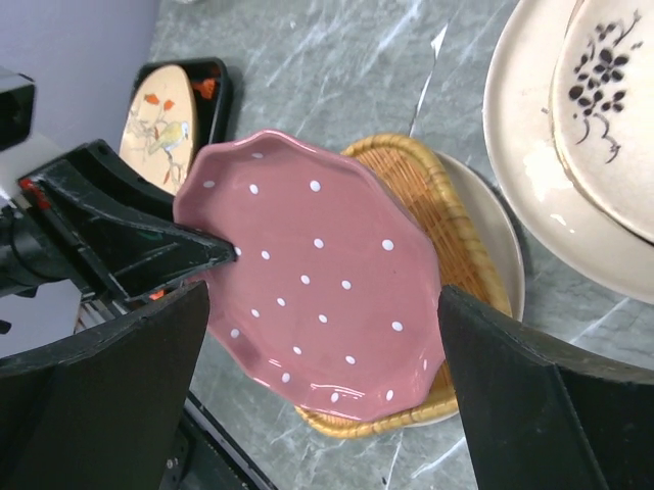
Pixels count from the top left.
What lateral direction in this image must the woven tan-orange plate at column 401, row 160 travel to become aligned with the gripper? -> left
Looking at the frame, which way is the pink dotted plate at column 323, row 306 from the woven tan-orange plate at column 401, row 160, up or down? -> down
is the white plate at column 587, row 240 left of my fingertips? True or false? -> false
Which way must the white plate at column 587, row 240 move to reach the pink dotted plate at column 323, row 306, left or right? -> left
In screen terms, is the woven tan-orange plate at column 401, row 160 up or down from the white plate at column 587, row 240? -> up
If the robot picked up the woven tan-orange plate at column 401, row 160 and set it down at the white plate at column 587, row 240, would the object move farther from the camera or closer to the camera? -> closer
